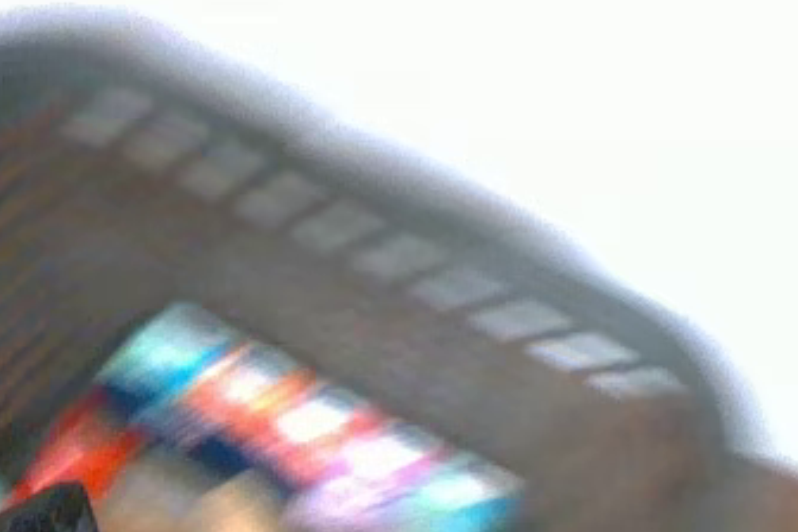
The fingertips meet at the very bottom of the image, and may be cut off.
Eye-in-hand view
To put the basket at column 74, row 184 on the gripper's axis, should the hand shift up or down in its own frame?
Down.

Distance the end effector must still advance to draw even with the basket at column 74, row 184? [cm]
Approx. 33.2 cm.

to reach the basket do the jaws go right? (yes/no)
No.

